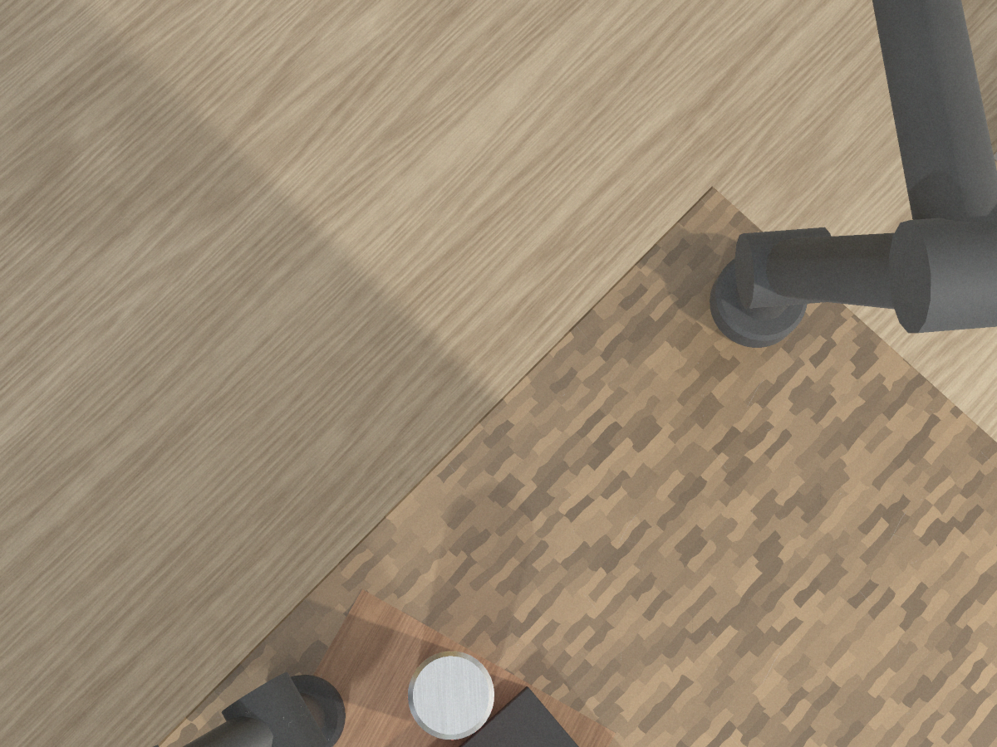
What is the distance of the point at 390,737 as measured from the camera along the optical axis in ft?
3.650

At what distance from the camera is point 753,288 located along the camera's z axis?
1065mm

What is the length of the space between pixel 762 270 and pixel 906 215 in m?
1.142

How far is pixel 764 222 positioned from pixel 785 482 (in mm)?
993

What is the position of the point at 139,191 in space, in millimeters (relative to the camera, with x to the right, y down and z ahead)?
(-561, -285, 2066)

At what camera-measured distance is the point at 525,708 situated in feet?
3.581

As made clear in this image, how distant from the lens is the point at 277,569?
6.392 ft

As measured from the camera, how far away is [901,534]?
1.165m

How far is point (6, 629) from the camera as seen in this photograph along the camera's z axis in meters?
1.916

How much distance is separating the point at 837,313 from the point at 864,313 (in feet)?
2.945

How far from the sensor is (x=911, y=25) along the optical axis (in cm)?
75.2

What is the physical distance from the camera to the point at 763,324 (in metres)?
1.166

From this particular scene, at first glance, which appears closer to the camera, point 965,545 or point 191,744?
point 191,744

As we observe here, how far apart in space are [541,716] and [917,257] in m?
0.548

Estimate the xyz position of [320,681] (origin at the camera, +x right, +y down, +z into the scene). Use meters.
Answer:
(-0.147, 0.254, 1.089)

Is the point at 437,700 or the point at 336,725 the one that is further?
the point at 336,725

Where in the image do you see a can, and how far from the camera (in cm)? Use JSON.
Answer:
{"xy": [450, 695], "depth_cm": 100.3}

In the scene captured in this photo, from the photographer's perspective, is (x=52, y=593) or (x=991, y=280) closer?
(x=991, y=280)
